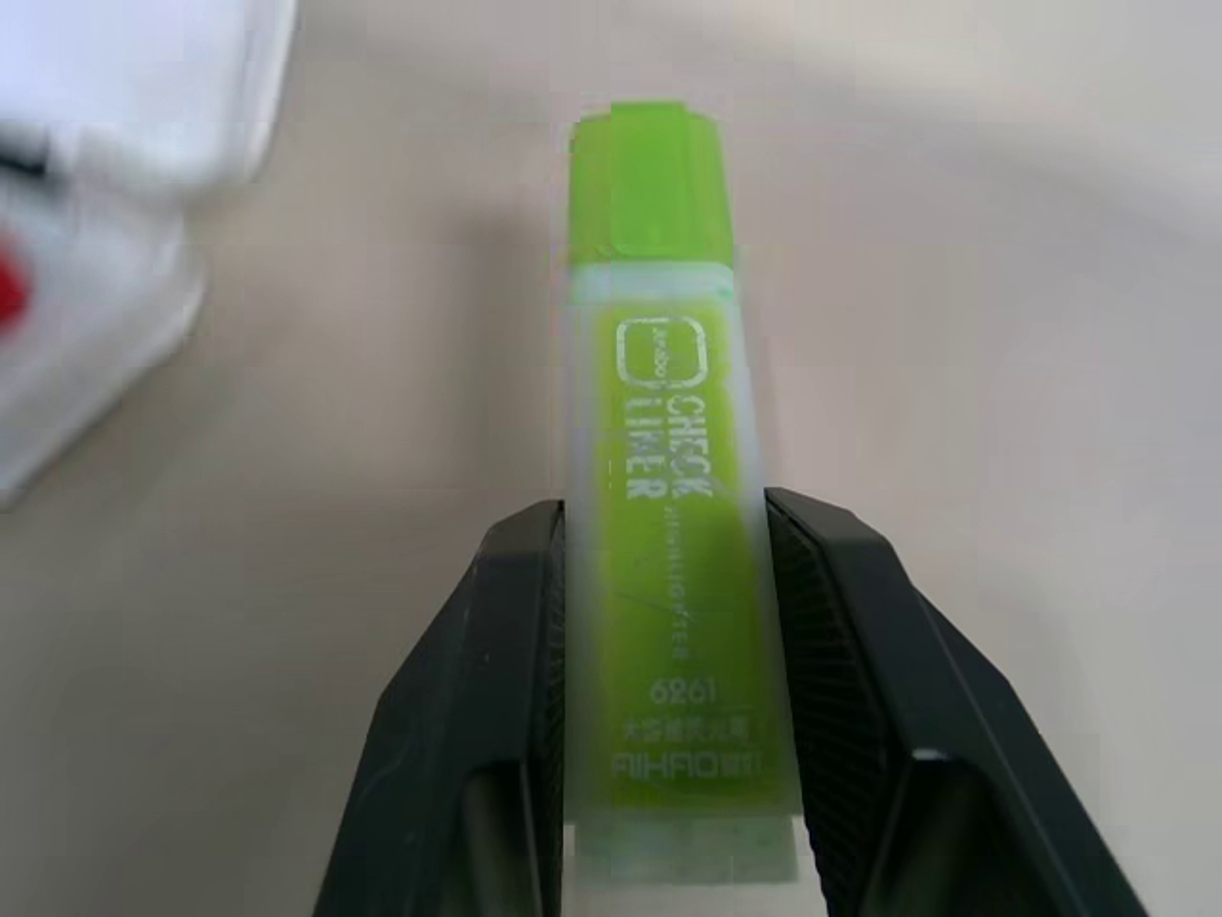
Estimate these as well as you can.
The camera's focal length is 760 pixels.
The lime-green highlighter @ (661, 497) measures 0.8 inches across.
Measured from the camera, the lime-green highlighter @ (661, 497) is 3.3 inches away.
